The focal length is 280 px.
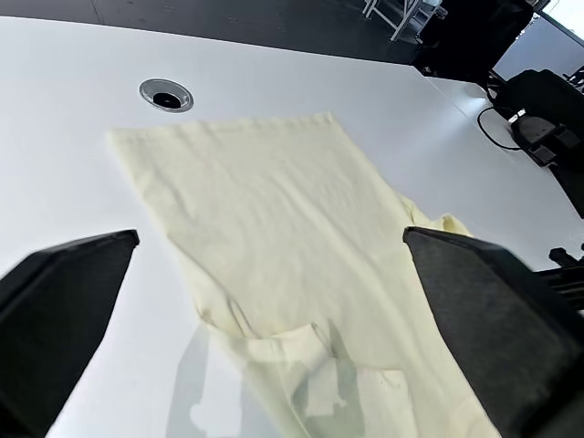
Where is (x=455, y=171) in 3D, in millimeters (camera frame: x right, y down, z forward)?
(324, -120, 545)

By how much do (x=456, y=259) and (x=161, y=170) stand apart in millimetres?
297

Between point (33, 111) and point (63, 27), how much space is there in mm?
178

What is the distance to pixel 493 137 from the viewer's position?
0.730 m

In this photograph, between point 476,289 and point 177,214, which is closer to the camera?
point 476,289

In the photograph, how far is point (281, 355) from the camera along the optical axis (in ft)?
0.756

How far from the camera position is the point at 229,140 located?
0.361 m

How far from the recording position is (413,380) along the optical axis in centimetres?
25.9

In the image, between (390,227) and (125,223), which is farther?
(390,227)

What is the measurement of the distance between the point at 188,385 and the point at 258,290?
91mm

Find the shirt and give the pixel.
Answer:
(273,228)

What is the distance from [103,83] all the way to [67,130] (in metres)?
0.093

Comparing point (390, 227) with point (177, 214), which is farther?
point (390, 227)

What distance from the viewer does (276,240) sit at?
11.72 inches

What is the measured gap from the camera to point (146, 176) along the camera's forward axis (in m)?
0.284

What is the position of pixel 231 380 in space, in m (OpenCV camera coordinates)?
(-0.045, 0.112, 0.209)

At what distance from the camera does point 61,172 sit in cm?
25.5

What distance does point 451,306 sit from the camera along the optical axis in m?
0.074
